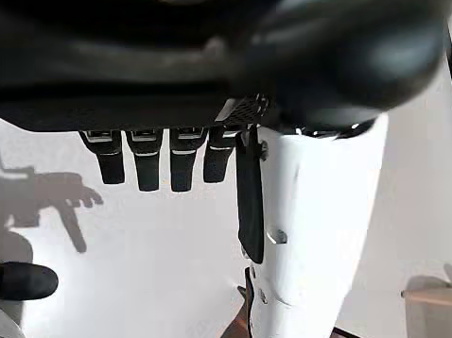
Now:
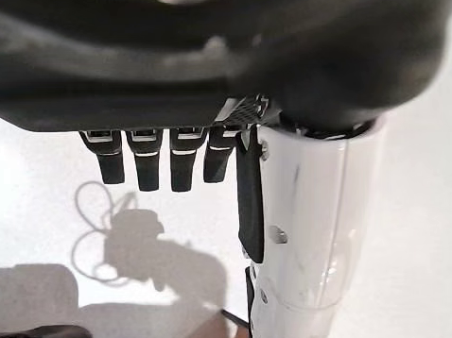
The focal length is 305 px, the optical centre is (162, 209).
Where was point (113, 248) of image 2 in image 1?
out of view
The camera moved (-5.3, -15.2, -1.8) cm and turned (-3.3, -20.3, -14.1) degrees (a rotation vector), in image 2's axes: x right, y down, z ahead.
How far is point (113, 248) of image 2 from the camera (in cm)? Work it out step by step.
Match in image 1: out of view, so can't triangulate
Depth by eye ≈ 59.4 cm
